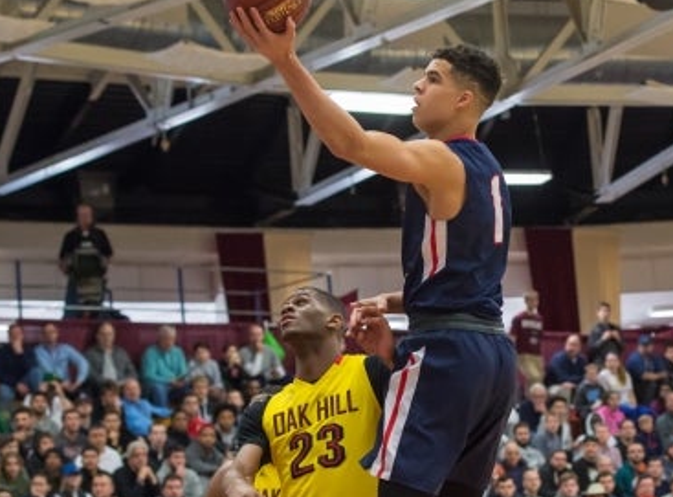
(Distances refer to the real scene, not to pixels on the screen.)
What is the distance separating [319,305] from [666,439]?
17.0 metres

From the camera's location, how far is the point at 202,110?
25695 mm

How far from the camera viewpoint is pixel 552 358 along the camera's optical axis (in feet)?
87.2

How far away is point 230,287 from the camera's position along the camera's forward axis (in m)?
31.5

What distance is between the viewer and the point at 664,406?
25733 mm

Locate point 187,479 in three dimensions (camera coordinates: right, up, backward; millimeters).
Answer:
(-1492, -2320, -18436)

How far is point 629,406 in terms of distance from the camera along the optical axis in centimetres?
2470

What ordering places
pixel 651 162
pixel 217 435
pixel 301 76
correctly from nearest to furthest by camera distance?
1. pixel 301 76
2. pixel 217 435
3. pixel 651 162

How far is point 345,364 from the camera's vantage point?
736cm

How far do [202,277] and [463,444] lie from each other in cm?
2579

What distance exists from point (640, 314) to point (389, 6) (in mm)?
19136

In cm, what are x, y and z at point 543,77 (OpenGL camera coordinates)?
(279, 230, -2487)

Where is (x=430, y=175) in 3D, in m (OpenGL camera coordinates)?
(0.31, 0.25, -6.20)

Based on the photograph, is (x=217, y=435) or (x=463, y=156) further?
(x=217, y=435)

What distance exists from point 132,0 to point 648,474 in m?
8.19

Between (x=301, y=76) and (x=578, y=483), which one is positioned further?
(x=578, y=483)

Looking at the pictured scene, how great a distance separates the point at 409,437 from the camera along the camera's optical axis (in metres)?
6.22

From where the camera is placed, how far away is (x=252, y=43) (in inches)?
234

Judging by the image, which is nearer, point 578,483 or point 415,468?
point 415,468

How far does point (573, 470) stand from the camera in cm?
2132

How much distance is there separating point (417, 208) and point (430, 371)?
1.91 feet

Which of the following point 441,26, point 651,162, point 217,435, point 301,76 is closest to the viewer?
point 301,76

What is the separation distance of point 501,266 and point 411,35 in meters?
19.3
